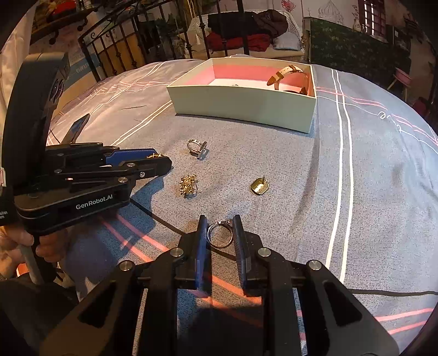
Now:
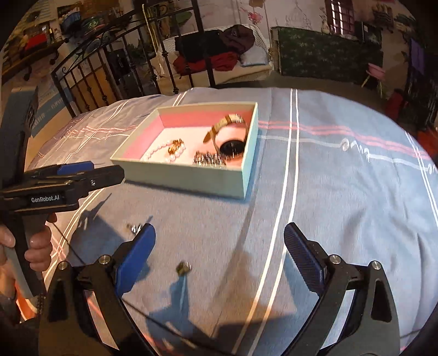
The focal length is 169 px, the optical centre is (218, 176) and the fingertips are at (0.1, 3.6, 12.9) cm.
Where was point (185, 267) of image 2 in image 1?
[261, 184]
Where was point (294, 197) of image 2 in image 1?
[350, 139]
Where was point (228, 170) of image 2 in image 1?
[303, 96]
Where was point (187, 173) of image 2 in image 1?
[258, 98]
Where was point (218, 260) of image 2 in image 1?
[295, 179]
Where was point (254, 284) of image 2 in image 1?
[332, 204]
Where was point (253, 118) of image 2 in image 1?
[311, 72]
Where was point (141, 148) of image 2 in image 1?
[201, 82]
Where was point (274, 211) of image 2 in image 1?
[337, 145]
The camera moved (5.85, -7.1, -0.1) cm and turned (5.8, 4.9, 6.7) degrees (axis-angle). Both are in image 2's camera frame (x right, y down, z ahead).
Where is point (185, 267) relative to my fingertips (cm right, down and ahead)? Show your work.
Match in image 1: (261, 184)
Lens distortion: too large to triangulate
Depth ≈ 14.5 cm
Right of the camera ≈ -3.2 cm
Down from the camera ≈ 8.8 cm
From the fingertips = (right, down, depth) − fingertips = (-3.2, 8.8, 14.5) − (0.1, 3.6, 12.9) = (-3.3, 5.2, 1.6) cm
Between the fingers? no
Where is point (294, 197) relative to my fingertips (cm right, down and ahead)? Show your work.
Match in image 1: (350, 139)
Lens distortion: too large to triangulate
Depth ≈ 17.9 cm
Right of the camera ≈ 8.8 cm
Down from the camera ≈ 2.4 cm
From the fingertips = (right, down, depth) − fingertips = (8.8, 2.4, 17.9) − (0.1, 3.6, 12.9) = (8.7, -1.2, 5.0) cm
Between the fingers? no
